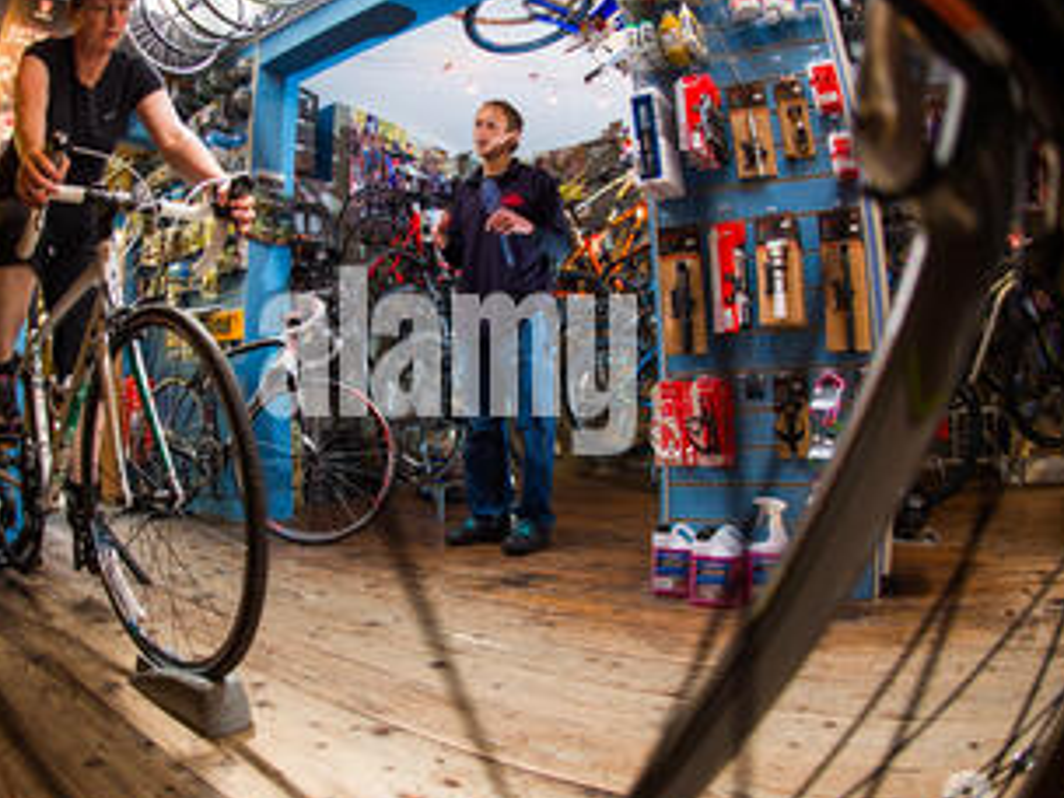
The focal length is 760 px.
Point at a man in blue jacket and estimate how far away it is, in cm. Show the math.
Pixel: (509, 267)
Edge pixels: (498, 99), (516, 554)
Apparent size = √((516 - 498)² + (554 - 99)²) = 455 px
Physical size ≈ 165.1 cm
Distance = focal length · physical size / apparent size = 760 · 165.1 / 455 = 275.8 cm
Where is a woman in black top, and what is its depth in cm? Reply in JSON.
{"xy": [33, 173], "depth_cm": 237.9}
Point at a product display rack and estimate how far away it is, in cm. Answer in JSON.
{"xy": [764, 215], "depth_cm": 276.0}
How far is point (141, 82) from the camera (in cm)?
234.0
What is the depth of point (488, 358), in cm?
241.5
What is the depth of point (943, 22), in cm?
138.4
